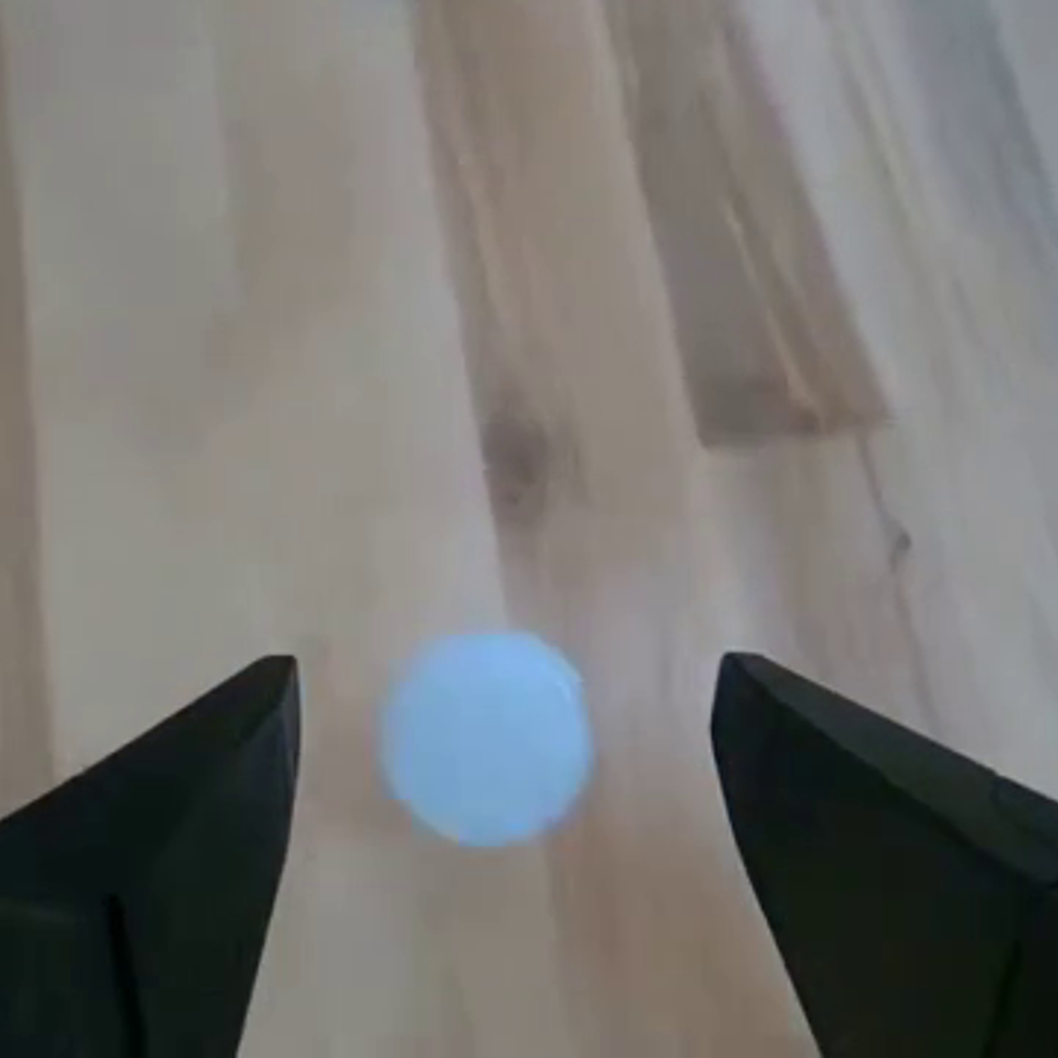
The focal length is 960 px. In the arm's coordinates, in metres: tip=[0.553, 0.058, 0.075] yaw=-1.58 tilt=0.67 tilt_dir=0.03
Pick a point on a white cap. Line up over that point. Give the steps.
White cap: pixel (483, 733)
Spot straight below the gripper: (511, 710)
Error right in the image ≈ -0.003 m
Error up in the image ≈ -0.002 m
Image right, in the arm's axes = (cos(yaw), sin(yaw)) = (cos(-1.58), sin(-1.58)) = (-0.009, -1.000)
Image up, in the arm's axes = (-sin(yaw), cos(yaw)) = (1.000, -0.009)
Move = error right × image right + error up × image up = -0.003 × (-0.009, -1.000) + (-0.002) × (1.000, -0.009) = (-0.002, 0.003) m
Goal = tip + move = (0.553, 0.058) + (-0.002, 0.003) = (0.551, 0.061) m
Length of the move = √((-0.002)² + 0.003²) = 0.004 m
Already lined up (within 0.02 m)? 0.004 < 0.02, so yes
